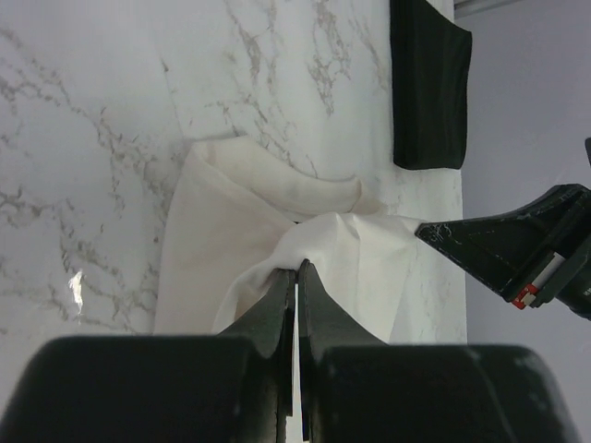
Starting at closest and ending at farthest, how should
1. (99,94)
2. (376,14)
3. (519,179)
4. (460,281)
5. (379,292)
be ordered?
(99,94), (379,292), (376,14), (519,179), (460,281)

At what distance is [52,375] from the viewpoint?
0.032 meters

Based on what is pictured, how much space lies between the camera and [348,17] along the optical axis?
33.3 cm

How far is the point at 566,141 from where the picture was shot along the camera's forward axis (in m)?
0.558

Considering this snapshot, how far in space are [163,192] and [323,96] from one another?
17.2 cm

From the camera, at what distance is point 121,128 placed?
18.4 centimetres

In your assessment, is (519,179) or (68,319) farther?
(519,179)

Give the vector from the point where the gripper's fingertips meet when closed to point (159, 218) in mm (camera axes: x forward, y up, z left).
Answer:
(54, 21, 78)

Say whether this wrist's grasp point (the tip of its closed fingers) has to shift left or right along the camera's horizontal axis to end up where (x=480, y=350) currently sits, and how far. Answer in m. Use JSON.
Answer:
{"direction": "right", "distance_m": 0.018}

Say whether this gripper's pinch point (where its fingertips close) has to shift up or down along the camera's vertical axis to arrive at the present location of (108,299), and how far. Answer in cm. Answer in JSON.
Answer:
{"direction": "down", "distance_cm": 2.1}

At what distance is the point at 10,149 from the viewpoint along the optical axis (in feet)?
0.494

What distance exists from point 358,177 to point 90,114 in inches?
9.68

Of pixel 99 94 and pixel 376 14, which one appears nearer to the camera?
pixel 99 94

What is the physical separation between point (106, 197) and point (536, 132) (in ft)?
2.082

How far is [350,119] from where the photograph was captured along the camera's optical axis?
1.135 feet

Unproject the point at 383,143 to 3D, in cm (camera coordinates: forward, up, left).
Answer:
(40.0, 8.8, -9.2)

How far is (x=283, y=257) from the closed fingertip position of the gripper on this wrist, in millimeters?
12

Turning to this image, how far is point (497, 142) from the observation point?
61.5 centimetres

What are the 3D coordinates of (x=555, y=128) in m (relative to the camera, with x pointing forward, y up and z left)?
(0.560, 0.148, -0.399)

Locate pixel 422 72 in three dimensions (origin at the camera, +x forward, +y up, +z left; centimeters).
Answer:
(41.0, 17.2, -13.9)

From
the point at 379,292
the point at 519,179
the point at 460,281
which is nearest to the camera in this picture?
the point at 379,292

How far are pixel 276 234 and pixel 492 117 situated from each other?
540mm

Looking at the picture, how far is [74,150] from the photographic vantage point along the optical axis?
168mm

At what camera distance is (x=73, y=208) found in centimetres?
17.0

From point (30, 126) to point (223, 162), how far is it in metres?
0.101

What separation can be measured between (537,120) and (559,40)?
0.114 meters

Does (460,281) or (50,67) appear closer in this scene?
(50,67)
